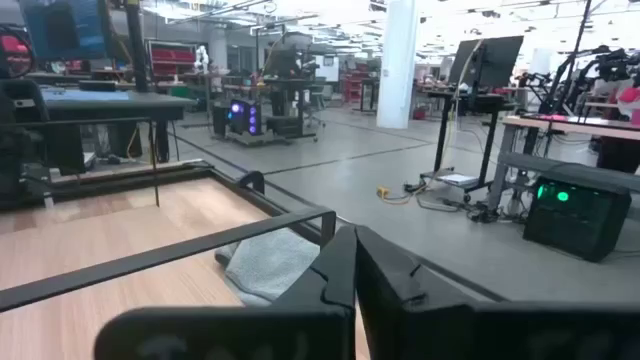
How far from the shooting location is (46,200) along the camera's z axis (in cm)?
59.6

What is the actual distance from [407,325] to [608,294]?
2622 mm

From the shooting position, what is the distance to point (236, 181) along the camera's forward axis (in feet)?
2.366

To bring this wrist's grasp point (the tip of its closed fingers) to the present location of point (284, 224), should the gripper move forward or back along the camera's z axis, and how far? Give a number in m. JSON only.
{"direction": "forward", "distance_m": 0.051}

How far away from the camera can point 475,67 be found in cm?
303.2

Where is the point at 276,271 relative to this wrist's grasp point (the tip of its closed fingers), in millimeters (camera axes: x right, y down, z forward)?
(-67, 95, 301)

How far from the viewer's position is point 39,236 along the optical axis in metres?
0.388

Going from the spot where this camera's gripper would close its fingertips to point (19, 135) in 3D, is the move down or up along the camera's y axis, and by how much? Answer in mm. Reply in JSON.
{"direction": "up", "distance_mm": 97}

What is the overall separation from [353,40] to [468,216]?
12.674ft

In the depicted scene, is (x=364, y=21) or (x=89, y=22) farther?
(x=364, y=21)

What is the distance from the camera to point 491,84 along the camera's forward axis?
9.745 ft

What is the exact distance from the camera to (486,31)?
5.307 metres

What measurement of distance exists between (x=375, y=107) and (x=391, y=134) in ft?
2.470

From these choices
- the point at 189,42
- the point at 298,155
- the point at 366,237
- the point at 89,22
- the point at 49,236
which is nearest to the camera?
the point at 366,237

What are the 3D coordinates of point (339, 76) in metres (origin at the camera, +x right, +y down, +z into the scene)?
(0.324, -1.842, 5.683)

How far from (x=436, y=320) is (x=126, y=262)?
11.8cm

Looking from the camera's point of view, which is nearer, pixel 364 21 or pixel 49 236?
pixel 49 236

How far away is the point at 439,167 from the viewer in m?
3.764

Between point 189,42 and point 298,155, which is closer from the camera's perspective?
point 298,155

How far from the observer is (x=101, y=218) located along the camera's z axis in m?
0.439

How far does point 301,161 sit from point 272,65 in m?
1.717

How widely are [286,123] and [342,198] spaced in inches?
83.40

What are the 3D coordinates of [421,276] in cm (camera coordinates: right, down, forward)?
(2.1, 2.0, 6.9)

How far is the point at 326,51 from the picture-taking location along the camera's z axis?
213.36 inches

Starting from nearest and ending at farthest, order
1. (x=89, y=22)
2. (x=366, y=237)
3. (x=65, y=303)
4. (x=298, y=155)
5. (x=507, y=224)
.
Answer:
(x=366, y=237) → (x=65, y=303) → (x=89, y=22) → (x=507, y=224) → (x=298, y=155)

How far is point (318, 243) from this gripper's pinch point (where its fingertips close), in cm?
39.5

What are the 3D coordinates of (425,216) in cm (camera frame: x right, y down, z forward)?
(93.1, 31.2, 288.7)
